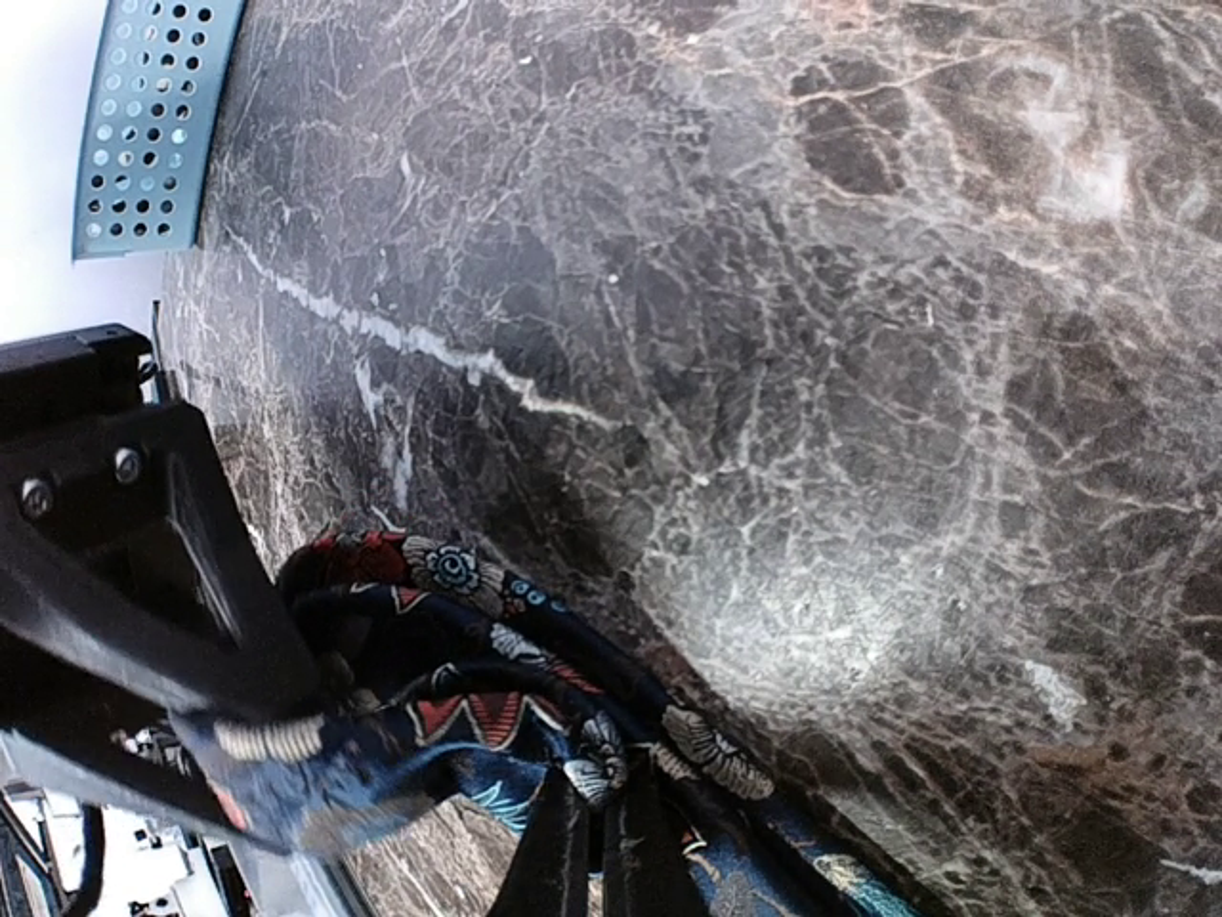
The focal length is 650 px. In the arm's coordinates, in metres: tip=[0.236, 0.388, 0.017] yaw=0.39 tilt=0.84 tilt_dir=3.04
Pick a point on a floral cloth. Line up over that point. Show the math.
Floral cloth: at (468, 682)
Going straight down, the gripper lands at: (634, 769)
Offset right in the picture ≈ -0.014 m
Offset up in the picture ≈ 0.019 m
Picture right, in the arm's axes = (cos(yaw), sin(yaw)) = (cos(0.39), sin(0.39)) = (0.925, 0.380)
Picture up, in the arm's axes = (-sin(yaw), cos(yaw)) = (-0.380, 0.925)
Move = offset right × picture right + offset up × picture up = -0.014 × (0.925, 0.380) + 0.019 × (-0.380, 0.925) = (-0.020, 0.012) m
Target = tip + move = (0.236, 0.388) + (-0.020, 0.012) = (0.216, 0.400) m
Length of the move = √((-0.020)² + 0.012²) = 0.023 m
Already lined up (within 0.02 m)? 0.023 ≥ 0.02, so no
